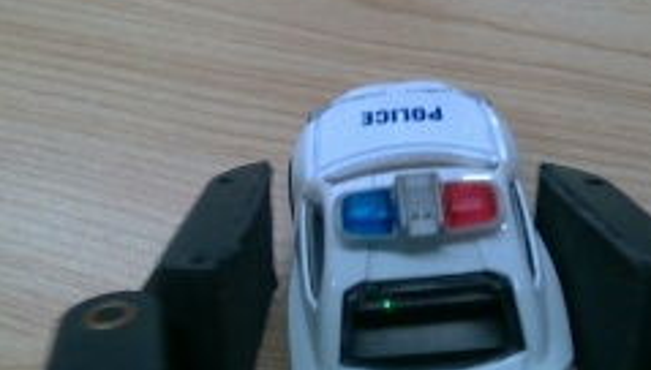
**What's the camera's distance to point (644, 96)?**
approximately 0.124 metres

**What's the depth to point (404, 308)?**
approximately 0.081 metres

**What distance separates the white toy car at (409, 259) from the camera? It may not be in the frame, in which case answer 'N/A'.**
approximately 0.081 metres

